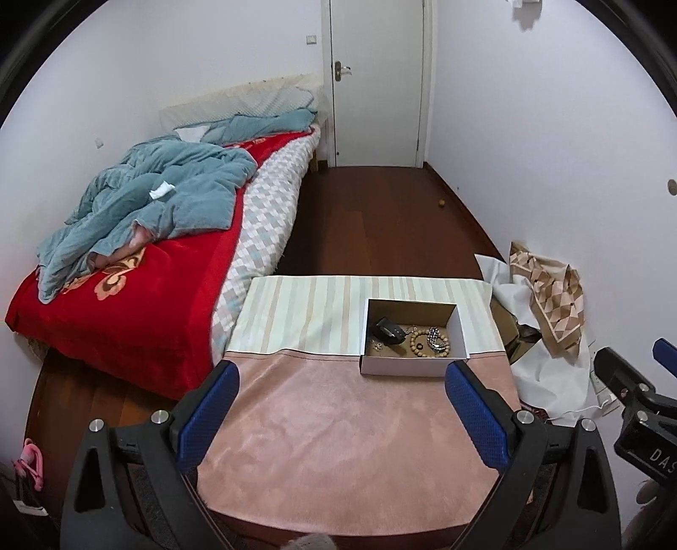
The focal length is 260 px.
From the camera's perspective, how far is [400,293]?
0.58 m

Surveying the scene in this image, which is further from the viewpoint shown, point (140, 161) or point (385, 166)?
point (385, 166)

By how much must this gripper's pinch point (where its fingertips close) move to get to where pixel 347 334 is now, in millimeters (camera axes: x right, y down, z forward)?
(14, 57, 376)

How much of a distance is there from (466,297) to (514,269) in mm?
566

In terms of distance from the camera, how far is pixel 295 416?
15.38 inches

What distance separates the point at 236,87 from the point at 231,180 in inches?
64.07

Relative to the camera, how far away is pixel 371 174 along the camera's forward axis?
218.3 centimetres

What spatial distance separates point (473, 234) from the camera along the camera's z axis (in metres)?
1.52

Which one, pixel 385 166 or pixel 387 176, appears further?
pixel 385 166

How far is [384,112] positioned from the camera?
6.293 ft

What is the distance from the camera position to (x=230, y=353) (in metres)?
0.47

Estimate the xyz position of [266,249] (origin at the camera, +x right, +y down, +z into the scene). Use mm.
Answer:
(-206, -105, 699)

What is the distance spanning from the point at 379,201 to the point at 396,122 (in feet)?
3.05

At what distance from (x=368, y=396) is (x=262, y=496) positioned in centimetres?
24.9

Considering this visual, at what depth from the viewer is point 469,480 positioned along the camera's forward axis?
0.29 metres

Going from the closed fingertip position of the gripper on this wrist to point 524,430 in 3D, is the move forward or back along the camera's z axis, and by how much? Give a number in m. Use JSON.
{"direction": "back", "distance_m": 0.072}

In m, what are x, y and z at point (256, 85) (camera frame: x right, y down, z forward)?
(-0.702, -1.687, 1.595)

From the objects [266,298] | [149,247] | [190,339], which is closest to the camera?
[190,339]

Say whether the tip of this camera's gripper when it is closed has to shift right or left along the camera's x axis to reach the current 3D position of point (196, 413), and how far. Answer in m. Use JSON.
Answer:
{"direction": "left", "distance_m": 0.050}

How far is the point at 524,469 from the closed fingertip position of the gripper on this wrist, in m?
0.10

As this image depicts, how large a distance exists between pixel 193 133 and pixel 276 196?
1.58m

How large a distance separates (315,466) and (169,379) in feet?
1.47

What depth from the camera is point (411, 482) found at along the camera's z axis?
1.000 feet

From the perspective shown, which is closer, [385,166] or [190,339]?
[190,339]

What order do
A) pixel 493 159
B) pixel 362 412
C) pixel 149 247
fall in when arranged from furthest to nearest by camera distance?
pixel 493 159 → pixel 149 247 → pixel 362 412

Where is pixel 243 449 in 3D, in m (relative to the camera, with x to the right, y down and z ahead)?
(-0.158, 0.264, 0.344)

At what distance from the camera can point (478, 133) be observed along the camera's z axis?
48.80 inches
